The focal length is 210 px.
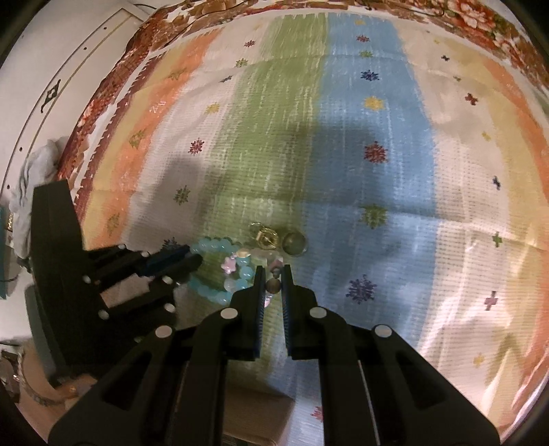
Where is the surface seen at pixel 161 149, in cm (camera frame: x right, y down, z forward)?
(-14.9, -9.6, 23.9)

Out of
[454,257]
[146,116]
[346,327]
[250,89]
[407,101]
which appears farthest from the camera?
[146,116]

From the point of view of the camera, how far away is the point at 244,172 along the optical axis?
0.20 meters

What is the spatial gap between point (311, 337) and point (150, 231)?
21.3 centimetres

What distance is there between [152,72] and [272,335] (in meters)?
0.56

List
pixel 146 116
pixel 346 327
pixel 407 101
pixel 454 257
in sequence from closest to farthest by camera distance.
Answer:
pixel 346 327
pixel 454 257
pixel 407 101
pixel 146 116

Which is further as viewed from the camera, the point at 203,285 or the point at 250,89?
the point at 250,89

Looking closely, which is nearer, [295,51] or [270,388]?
[270,388]

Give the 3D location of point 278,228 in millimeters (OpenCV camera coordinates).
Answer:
(3, 5, 175)

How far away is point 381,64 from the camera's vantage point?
0.614ft

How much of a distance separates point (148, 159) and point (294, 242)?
0.746 feet

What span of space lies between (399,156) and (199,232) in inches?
7.85

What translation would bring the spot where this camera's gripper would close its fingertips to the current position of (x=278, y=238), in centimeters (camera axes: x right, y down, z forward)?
(0.2, -2.4, 4.4)

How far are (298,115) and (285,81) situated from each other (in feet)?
0.21

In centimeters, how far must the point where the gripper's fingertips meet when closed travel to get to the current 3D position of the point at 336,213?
7.4

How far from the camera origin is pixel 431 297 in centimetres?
12.5

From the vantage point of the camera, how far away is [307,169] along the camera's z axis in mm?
180

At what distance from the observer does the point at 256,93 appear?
22.0cm

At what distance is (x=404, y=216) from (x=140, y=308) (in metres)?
0.21

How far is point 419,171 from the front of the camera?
150 millimetres

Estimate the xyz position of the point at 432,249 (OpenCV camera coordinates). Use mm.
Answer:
(128, 22, 134)

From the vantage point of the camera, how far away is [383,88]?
177mm

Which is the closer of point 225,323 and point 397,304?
point 225,323

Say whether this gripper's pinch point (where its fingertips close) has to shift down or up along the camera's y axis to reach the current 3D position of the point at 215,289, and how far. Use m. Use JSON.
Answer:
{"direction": "down", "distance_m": 0.022}

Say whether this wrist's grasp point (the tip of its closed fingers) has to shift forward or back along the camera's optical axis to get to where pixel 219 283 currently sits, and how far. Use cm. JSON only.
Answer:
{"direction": "forward", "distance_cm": 4.8}

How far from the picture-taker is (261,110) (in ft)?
0.69

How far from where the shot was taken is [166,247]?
0.20m
